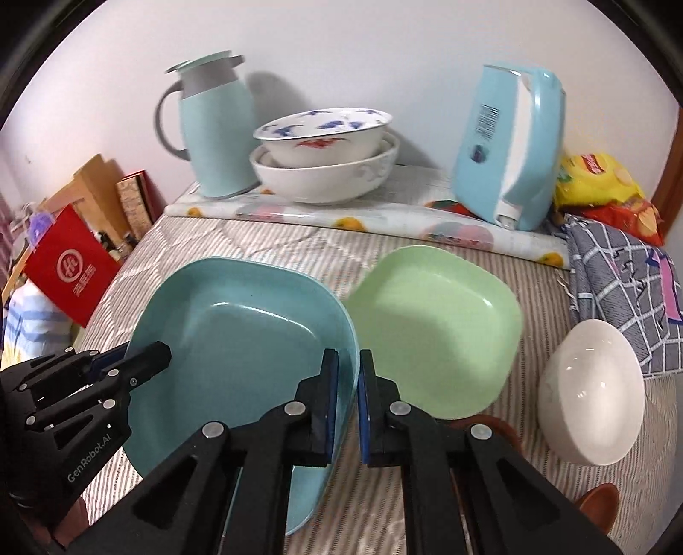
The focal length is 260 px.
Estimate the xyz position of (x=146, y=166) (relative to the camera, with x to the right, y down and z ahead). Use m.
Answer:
(-0.569, -0.352, 0.518)

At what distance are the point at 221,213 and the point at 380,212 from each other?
22.4cm

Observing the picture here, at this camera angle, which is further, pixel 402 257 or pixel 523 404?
pixel 402 257

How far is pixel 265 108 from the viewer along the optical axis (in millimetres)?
372

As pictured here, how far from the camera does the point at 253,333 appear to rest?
170 mm

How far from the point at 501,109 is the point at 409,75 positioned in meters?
0.175

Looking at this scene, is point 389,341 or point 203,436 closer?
point 203,436

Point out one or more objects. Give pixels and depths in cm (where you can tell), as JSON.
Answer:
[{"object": "teal jug", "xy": [214, 128], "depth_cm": 29.0}, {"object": "checked cloth", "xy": [619, 278]}, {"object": "flowered mat", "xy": [384, 222], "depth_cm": 28.4}, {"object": "red box", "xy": [73, 273]}, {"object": "white bowl", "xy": [593, 389]}, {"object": "green square plate", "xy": [436, 329], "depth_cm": 22.5}]

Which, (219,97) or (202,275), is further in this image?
(219,97)

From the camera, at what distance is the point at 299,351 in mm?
162

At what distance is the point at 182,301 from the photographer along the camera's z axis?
165 mm

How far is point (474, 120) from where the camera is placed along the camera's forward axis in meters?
0.237

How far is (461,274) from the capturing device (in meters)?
0.235

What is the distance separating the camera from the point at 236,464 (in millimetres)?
63

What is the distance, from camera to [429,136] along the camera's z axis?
14.25 inches

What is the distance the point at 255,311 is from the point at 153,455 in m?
0.129

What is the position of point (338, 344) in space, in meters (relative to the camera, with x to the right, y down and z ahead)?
(-0.005, 0.030, 0.145)

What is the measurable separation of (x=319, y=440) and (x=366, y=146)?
11.64 inches
